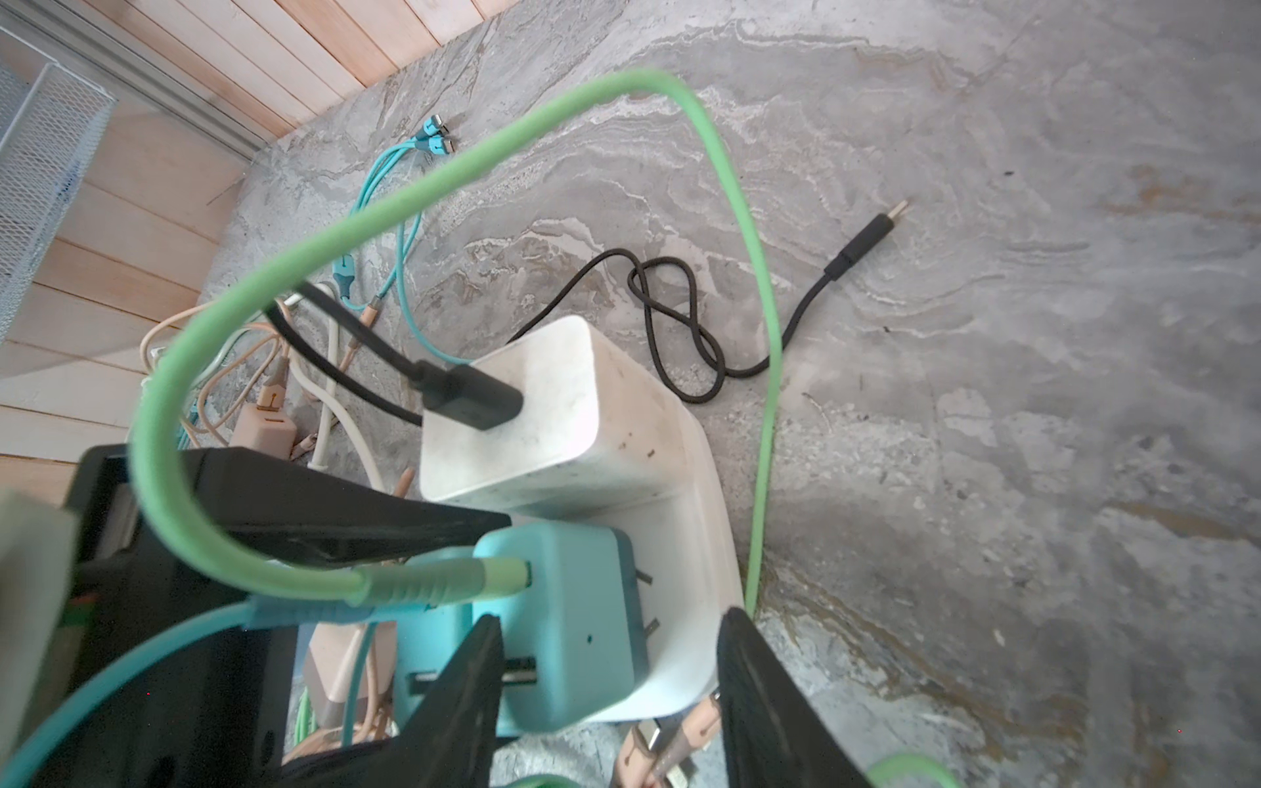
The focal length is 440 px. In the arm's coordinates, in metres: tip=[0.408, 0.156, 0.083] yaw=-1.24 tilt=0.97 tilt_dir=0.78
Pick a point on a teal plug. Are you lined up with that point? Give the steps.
Teal plug: at (567, 614)
Where the gripper would land if lowered straight down: (594, 637)
Gap right in the picture ~ -0.004 m
Gap up in the picture ~ 0.004 m
Picture right, in the arm's axes = (cos(yaw), sin(yaw)) = (cos(-1.24), sin(-1.24)) = (0.325, -0.946)
Picture up, in the arm's axes = (-sin(yaw), cos(yaw)) = (0.946, 0.325)
Move = gap right * picture right + gap up * picture up = -0.004 * (0.325, -0.946) + 0.004 * (0.946, 0.325) = (0.002, 0.005) m
New position = tip + move = (0.408, 0.156) + (0.002, 0.005) = (0.410, 0.161) m
Length of the move = sqrt(0.002**2 + 0.005**2) = 0.005 m
Lined up (within 0.02 m)? 0.005 < 0.02, so yes
